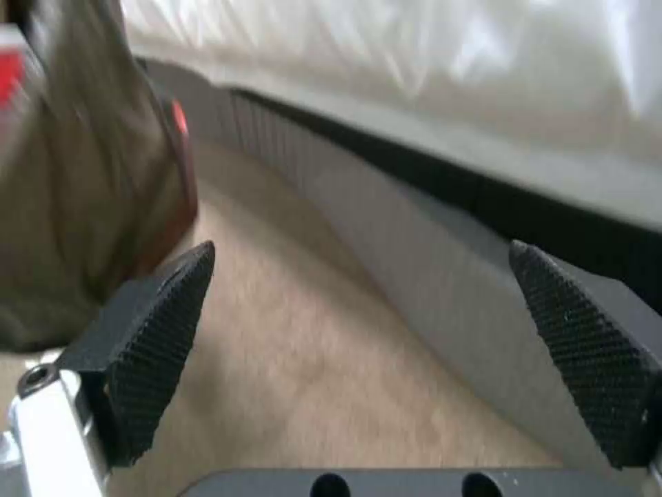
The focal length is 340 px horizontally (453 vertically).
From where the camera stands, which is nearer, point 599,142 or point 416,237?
point 599,142

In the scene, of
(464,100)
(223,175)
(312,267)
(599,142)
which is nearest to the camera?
(599,142)

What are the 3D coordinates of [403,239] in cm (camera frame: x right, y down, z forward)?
(10.4, -0.9, 47.9)

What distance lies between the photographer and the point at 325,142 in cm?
55.2

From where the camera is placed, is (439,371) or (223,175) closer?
(439,371)

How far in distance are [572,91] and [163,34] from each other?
60.8 cm

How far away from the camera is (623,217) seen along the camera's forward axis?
0.244 metres

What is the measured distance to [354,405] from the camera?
1.587ft

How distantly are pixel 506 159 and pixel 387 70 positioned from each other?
12.4 cm

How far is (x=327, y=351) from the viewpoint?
1.760 feet

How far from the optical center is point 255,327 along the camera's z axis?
0.568m

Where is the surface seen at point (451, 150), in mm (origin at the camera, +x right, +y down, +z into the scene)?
(117, -71, 324)

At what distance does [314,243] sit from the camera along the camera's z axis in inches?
26.39

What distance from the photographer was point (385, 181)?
465 mm

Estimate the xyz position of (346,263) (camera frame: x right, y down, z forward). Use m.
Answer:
(0.029, 0.022, 0.634)

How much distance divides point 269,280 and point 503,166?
0.436 meters

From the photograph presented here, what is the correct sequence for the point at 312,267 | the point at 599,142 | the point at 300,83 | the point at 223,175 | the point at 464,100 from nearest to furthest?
the point at 599,142, the point at 464,100, the point at 300,83, the point at 312,267, the point at 223,175

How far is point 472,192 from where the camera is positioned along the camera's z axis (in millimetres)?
377

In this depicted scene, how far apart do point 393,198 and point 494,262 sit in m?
0.148

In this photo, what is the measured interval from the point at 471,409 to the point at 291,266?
1.162 ft

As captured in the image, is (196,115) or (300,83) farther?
(196,115)

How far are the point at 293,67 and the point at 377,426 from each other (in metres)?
0.376

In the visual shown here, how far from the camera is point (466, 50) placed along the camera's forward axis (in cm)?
25.7
